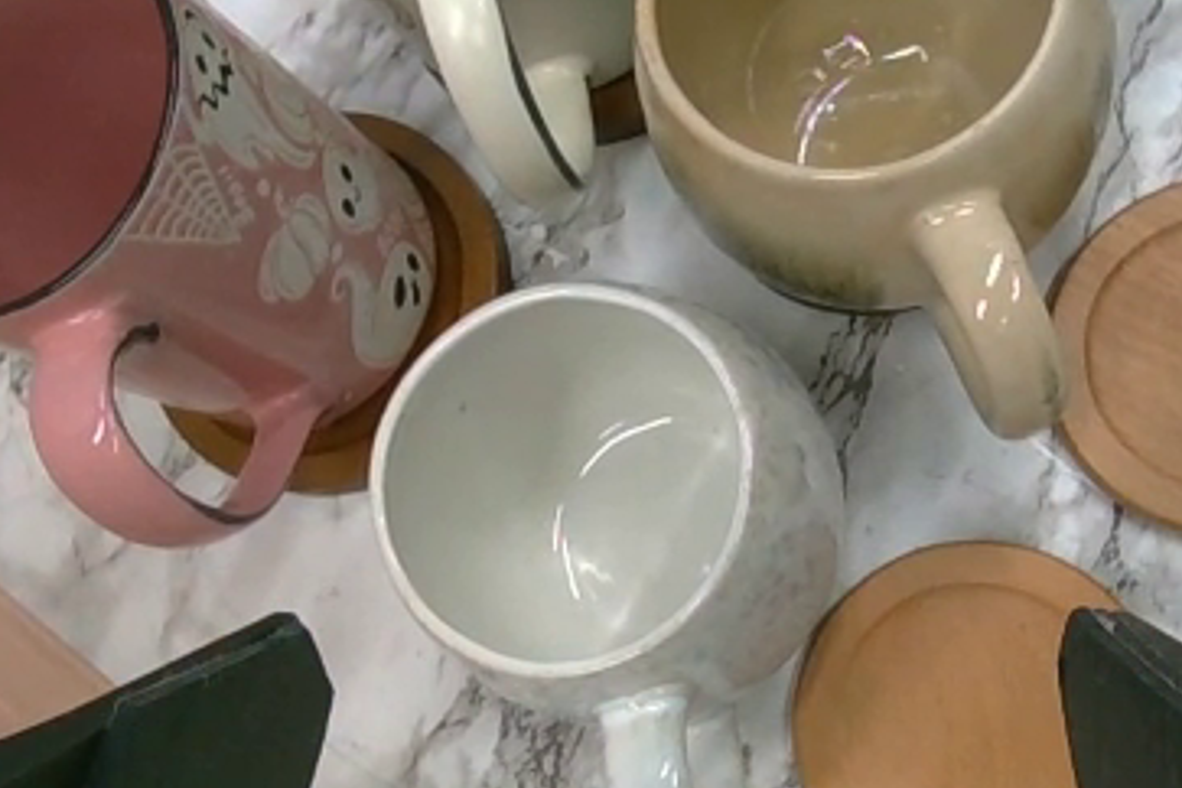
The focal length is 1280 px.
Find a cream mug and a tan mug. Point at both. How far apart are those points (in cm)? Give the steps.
Cream mug: at (604, 483), depth ≈ 32.4 cm
Tan mug: at (874, 1), depth ≈ 31.2 cm
Gap across the image ≈ 13.6 cm
Depth gap = 32.4 - 31.2 = 1.2 cm
Straight-line distance = √(gap across the image² + depth gap²) = √(13.6² + 1.2²) = 13.7 cm
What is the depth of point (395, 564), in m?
0.25
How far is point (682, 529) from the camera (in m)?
0.33
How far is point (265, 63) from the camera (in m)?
0.27
